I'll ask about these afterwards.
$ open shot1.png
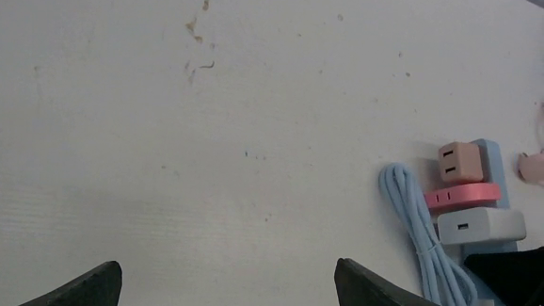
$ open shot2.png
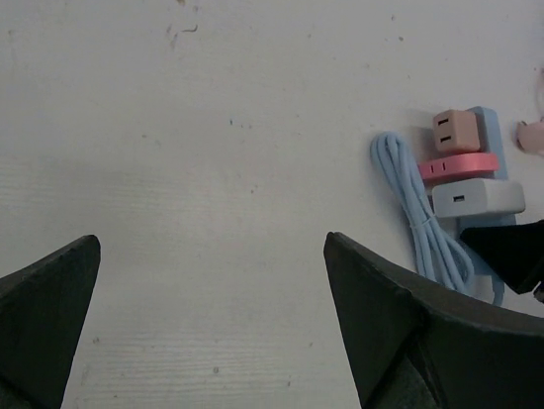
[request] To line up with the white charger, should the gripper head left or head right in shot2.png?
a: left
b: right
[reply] b
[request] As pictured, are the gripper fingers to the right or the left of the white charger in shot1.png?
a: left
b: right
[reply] a
